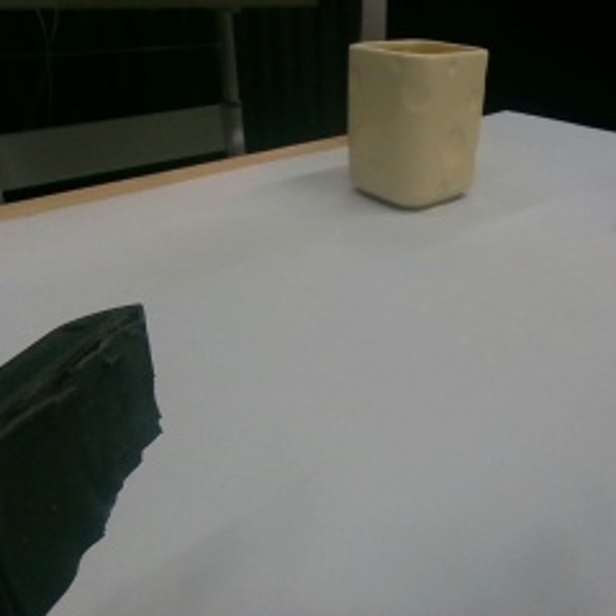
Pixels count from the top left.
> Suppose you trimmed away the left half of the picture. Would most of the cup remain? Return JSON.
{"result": "yes"}
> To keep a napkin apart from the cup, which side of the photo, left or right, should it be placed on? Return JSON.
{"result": "left"}
